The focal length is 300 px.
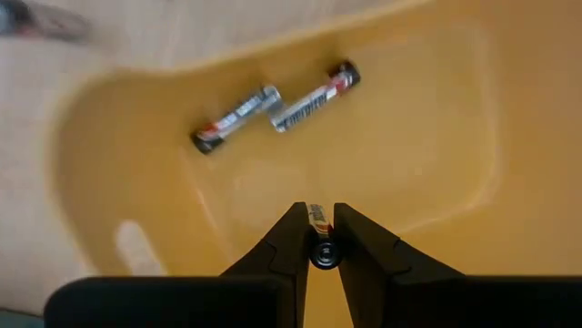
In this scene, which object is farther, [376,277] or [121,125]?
[121,125]

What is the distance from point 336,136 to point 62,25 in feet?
0.475

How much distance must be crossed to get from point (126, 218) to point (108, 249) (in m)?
0.024

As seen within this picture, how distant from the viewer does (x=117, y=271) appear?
17.8cm

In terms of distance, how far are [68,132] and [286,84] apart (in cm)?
11.6

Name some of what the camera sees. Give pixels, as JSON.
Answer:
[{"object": "silvery battery", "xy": [317, 219]}]

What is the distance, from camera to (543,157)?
18.9 centimetres

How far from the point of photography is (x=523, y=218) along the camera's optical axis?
202 mm

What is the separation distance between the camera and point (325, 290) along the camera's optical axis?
0.195 meters

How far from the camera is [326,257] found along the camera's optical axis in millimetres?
86

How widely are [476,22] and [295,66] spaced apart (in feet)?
0.336

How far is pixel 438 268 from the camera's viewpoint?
0.062m

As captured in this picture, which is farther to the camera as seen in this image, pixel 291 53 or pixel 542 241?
pixel 542 241

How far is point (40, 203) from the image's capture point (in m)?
0.160

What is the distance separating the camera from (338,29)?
0.151 meters

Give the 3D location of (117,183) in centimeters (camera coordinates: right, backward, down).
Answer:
(-9.7, -16.2, 0.9)

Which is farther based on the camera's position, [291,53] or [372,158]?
[372,158]

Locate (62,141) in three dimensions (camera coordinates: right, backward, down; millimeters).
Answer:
(-120, -152, -13)
